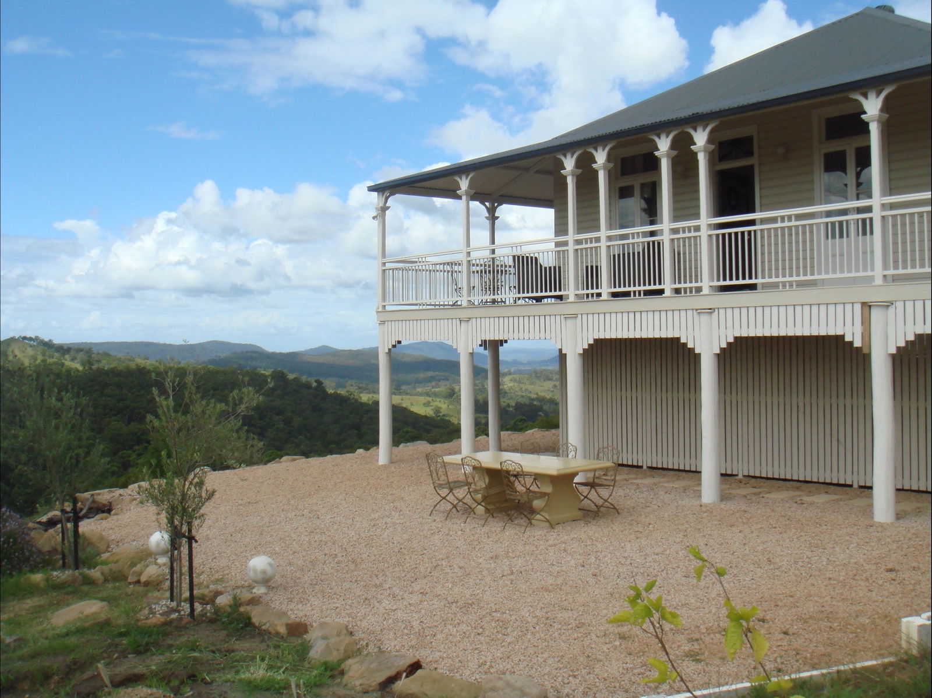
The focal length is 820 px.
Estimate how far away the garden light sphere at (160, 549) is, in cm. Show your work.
Edge pixels: (159, 530), (159, 563)
Actual size ≈ 36.9 cm
Size in pixels = 563 - 530 = 33 px
Distance = focal length · actual size / size in pixels = 820 · 36.9 / 33 = 916.9 cm
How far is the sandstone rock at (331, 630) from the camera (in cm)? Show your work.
Edge pixels: (306, 636), (348, 627)
Actual size ≈ 35.0 cm
Size in pixels = √((348 - 306)² + (636 - 627)²) = 43 px
Distance = focal length · actual size / size in pixels = 820 · 35.0 / 43 = 667.4 cm
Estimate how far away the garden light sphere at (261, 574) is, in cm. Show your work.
Edge pixels: (261, 555), (261, 593)
Actual size ≈ 37.4 cm
Size in pixels = 593 - 555 = 38 px
Distance = focal length · actual size / size in pixels = 820 · 37.4 / 38 = 807.1 cm
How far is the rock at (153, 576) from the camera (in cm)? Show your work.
Edge pixels: (140, 575), (167, 575)
Actual size ≈ 28.8 cm
Size in pixels = 167 - 140 = 27 px
Distance = focal length · actual size / size in pixels = 820 · 28.8 / 27 = 874.7 cm
